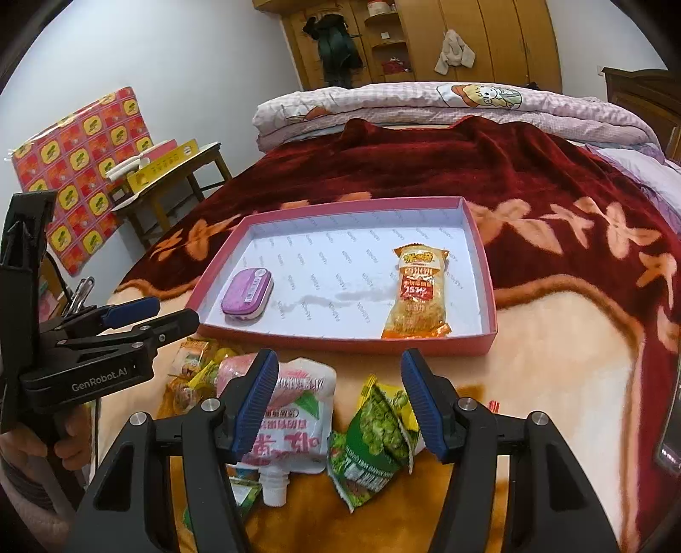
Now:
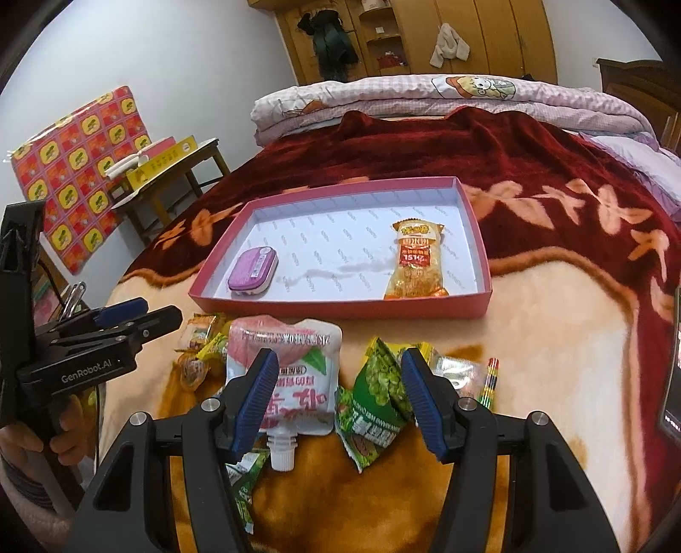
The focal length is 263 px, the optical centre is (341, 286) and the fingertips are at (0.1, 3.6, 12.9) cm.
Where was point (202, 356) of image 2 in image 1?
[194, 384]
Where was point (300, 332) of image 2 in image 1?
[293, 375]
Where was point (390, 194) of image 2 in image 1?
[392, 214]
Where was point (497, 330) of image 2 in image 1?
[500, 368]
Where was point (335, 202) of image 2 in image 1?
[335, 220]
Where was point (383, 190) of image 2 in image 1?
[385, 209]
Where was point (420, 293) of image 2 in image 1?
[421, 329]
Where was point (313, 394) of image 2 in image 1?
[305, 438]
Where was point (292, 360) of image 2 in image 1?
[284, 404]
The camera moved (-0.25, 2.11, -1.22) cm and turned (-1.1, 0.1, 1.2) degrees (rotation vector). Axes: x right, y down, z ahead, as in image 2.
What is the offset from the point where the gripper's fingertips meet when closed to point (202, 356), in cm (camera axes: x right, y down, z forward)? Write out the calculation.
Match in image 1: (194, 384)
Lens distortion: too large to triangulate
Estimated depth ≈ 19.2 cm
Right of the camera ≈ -11.6 cm
Down from the camera ≈ 5.9 cm
From the fingertips = (right, down, depth) - fingertips = (-11.6, 5.9, 19.2) - (0.1, 3.6, 12.9) = (-11.7, 2.3, 6.3) cm
Between the fingers? no
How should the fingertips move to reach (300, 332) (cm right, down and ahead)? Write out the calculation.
Match in image 1: (293, 375)
Lens distortion: too large to triangulate
Estimated depth ≈ 15.6 cm
Right of the camera = (x - centre x) · depth / focal length = (300 - 341) · 15.6 / 263 = -2.4 cm
Down from the camera = (y - centre y) · depth / focal length = (332 - 286) · 15.6 / 263 = 2.7 cm
From the fingertips = (right, down, depth) - fingertips = (-2.4, 2.7, 15.6) - (0.1, 3.6, 12.9) = (-2.5, -0.9, 2.7) cm
Between the fingers? no
